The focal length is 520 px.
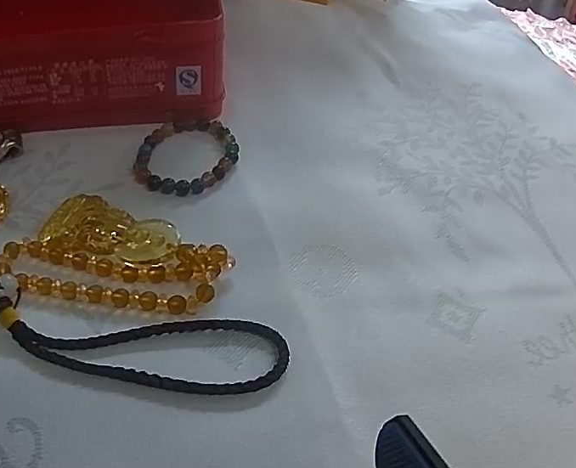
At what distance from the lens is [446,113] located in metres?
0.370

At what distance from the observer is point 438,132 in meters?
0.347

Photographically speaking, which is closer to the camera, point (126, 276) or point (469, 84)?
point (126, 276)

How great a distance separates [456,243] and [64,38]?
0.242 metres

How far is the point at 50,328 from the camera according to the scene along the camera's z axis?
0.664ft

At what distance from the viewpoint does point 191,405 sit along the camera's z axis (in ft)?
0.612

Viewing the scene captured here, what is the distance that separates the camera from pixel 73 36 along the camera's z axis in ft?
0.856

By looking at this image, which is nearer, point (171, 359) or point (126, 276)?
point (171, 359)

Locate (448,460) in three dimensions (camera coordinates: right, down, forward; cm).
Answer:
(6.6, 8.5, 18.4)

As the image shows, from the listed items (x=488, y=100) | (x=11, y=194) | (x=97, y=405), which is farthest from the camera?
(x=488, y=100)

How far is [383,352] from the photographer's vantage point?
216 millimetres

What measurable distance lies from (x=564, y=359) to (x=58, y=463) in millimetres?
231

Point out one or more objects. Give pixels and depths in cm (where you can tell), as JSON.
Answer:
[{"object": "open red tin box", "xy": [48, 69], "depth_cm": 27.1}, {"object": "dark bead bracelet", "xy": [185, 158]}, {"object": "dark cord", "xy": [152, 382]}]

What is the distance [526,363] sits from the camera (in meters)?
0.222

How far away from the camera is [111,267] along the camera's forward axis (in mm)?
227

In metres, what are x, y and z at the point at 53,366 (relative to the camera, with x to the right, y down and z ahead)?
(-0.093, 0.053, 0.189)

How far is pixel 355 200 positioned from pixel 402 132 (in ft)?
0.279

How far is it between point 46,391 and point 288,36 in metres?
0.354
